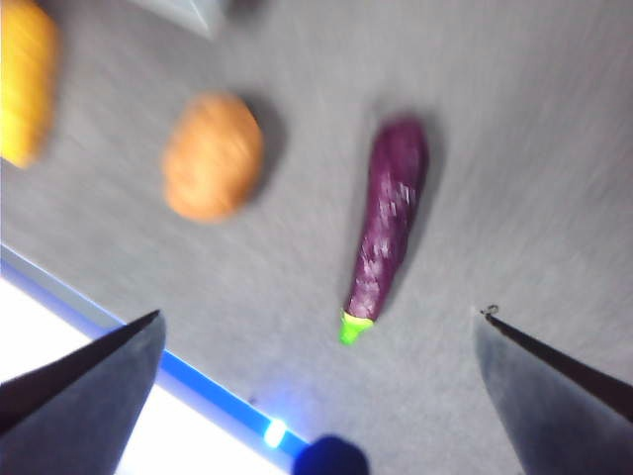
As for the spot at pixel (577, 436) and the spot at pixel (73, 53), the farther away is the spot at pixel (73, 53).
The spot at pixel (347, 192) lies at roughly 0.342 m from the camera.
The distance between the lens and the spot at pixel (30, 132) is 0.370 m.
